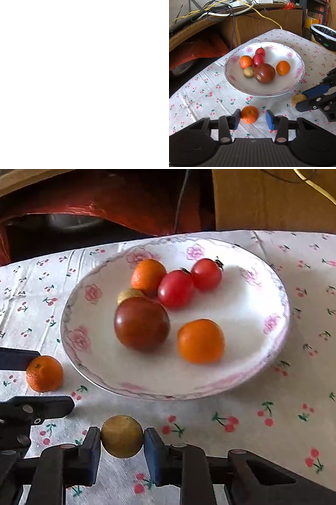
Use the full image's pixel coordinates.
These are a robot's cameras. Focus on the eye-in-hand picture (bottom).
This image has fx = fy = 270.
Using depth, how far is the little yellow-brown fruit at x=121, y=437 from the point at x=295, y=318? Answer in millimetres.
179 millimetres
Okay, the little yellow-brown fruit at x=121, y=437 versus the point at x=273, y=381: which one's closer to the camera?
The little yellow-brown fruit at x=121, y=437
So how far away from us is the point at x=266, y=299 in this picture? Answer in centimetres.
21.3 centimetres
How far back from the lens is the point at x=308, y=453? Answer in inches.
5.9 inches
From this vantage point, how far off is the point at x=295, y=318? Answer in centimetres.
22.3 centimetres
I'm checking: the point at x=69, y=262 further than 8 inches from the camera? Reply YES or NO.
YES
